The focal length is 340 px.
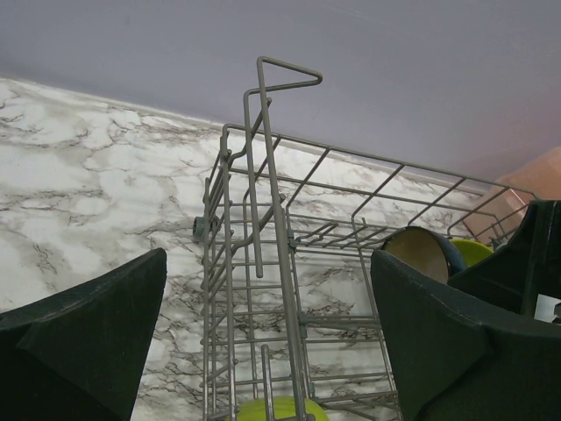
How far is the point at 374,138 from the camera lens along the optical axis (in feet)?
2.131

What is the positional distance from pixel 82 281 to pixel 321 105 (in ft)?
1.423

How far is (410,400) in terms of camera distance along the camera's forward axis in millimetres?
104

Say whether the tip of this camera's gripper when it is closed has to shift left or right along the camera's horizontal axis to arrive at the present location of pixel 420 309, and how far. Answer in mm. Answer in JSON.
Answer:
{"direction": "right", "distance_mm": 45}

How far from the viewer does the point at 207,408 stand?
0.335 meters

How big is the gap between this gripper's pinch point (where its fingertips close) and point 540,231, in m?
0.235

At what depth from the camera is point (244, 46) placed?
48.4 centimetres

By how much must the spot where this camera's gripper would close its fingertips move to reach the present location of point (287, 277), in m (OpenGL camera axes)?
(0.009, -0.017, -0.050)

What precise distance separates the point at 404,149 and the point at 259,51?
351 mm

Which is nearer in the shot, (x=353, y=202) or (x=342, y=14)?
(x=342, y=14)

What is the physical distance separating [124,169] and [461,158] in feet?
2.107

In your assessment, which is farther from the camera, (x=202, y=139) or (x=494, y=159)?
(x=494, y=159)

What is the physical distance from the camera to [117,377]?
10.5 centimetres

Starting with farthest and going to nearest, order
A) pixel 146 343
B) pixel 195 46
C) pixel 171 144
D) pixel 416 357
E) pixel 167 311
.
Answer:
pixel 171 144 → pixel 195 46 → pixel 167 311 → pixel 146 343 → pixel 416 357

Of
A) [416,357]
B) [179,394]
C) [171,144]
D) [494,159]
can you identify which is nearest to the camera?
[416,357]

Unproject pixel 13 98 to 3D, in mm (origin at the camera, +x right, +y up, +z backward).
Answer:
(-366, 158, -461)

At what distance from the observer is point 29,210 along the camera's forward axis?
0.388 metres

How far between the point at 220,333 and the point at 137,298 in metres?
0.297

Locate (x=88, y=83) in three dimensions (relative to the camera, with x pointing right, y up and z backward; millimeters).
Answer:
(-291, 196, -509)

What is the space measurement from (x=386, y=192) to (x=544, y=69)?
1.041 feet

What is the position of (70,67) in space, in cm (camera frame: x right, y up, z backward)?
(-30.5, 21.2, -48.7)

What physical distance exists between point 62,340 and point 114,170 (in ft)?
1.403

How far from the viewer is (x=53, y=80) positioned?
1.638 ft

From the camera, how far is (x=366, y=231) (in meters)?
0.580

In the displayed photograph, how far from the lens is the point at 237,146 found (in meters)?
0.573

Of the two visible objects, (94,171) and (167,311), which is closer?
(167,311)

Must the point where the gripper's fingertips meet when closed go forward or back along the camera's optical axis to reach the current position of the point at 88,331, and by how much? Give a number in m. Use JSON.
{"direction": "back", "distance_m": 0.059}
